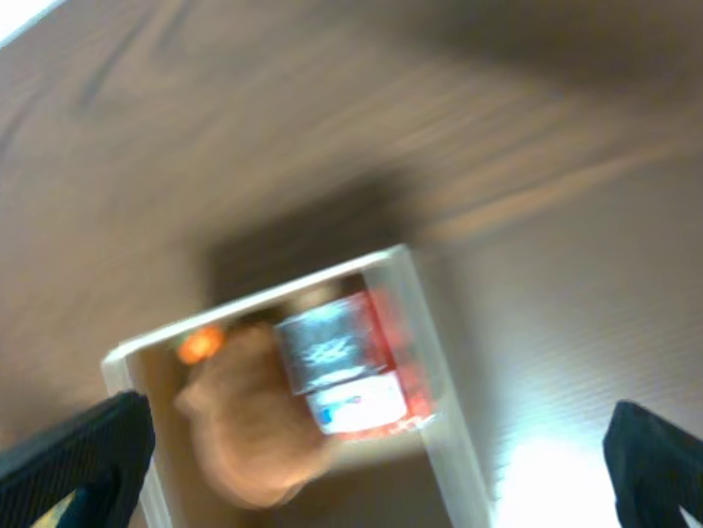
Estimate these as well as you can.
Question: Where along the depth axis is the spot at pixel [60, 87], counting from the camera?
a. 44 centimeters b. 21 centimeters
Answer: a

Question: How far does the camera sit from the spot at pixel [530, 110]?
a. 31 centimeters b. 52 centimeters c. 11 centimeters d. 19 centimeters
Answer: a

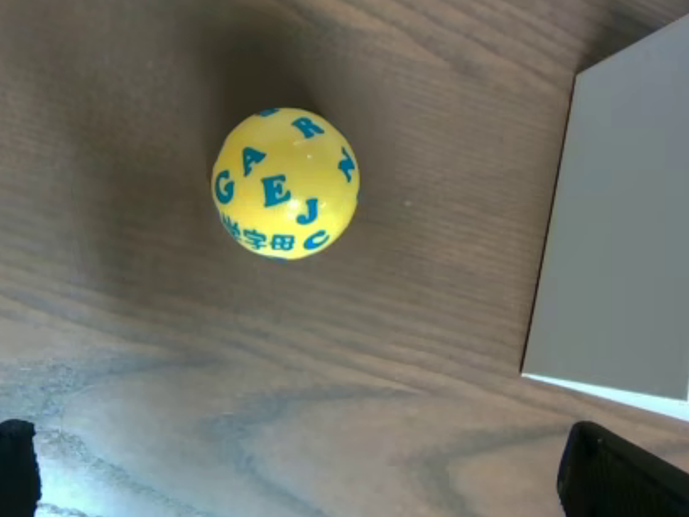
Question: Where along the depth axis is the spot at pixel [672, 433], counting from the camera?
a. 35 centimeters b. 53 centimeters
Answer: a

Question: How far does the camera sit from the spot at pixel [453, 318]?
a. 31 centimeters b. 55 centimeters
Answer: a

